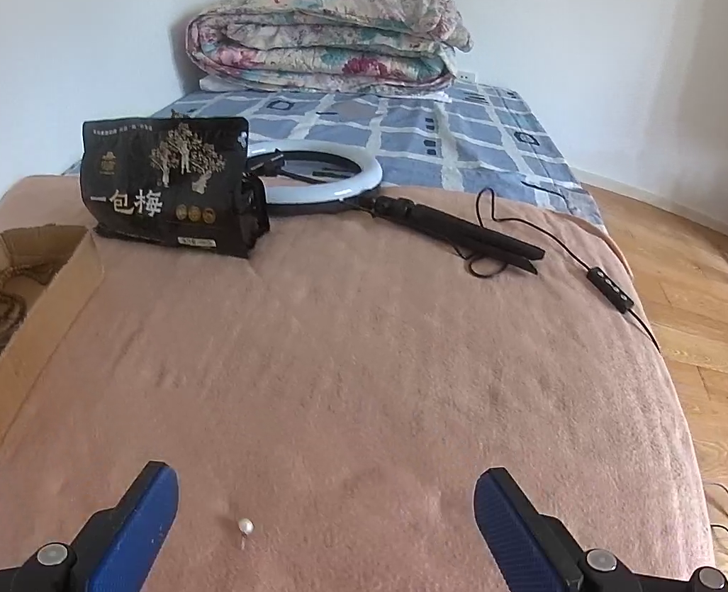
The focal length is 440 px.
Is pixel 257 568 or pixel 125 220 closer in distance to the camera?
pixel 257 568

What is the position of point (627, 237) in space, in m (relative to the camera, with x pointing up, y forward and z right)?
(0.223, 1.298, 0.908)

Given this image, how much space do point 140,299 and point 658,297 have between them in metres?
1.259

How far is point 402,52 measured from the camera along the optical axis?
1.005m

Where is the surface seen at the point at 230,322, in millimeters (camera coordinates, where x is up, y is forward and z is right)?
(-22, 378, -120)

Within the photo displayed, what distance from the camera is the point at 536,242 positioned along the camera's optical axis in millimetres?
522

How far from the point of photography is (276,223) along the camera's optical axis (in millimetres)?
513

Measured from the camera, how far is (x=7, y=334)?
13.11 inches

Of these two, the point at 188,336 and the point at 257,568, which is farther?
the point at 188,336

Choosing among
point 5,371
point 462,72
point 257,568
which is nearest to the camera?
point 257,568

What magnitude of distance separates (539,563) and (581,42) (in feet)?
5.613

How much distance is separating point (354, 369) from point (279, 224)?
241mm

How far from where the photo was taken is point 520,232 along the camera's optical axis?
532 mm

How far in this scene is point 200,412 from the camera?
302mm

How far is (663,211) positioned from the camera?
154.1cm

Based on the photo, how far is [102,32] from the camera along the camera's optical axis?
709 millimetres

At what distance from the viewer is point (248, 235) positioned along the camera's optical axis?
45.3 cm

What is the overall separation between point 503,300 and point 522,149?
0.580 metres

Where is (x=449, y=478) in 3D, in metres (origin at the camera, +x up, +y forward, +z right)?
(-0.123, 0.275, 0.060)

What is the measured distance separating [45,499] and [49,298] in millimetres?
177

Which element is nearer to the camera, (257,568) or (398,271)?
(257,568)

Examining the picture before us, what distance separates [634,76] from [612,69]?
0.098 m

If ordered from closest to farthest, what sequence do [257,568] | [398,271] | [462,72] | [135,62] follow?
[257,568], [398,271], [135,62], [462,72]
